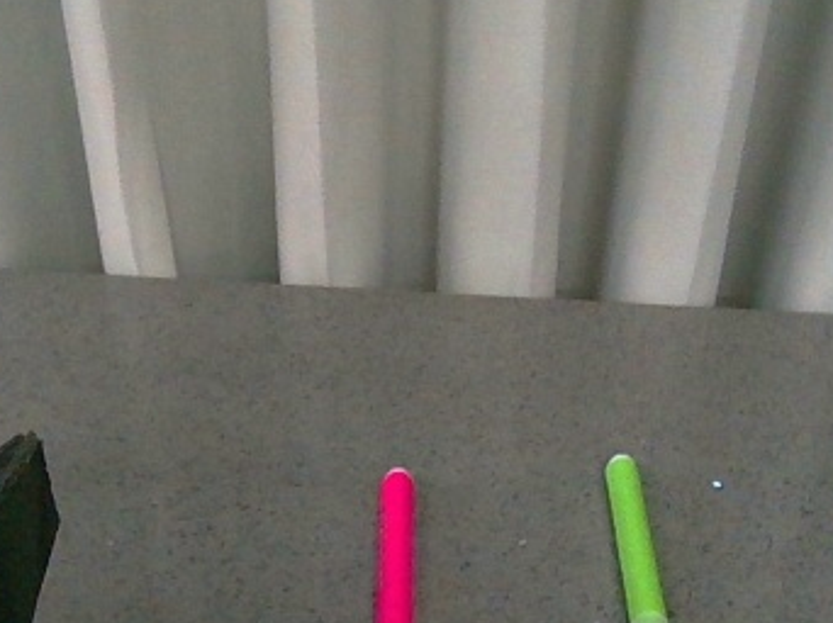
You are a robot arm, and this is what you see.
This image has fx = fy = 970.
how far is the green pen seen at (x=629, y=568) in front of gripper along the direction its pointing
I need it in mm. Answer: 219 mm.
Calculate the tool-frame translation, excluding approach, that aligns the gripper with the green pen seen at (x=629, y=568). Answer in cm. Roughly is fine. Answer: Right by 11 cm, down by 26 cm.
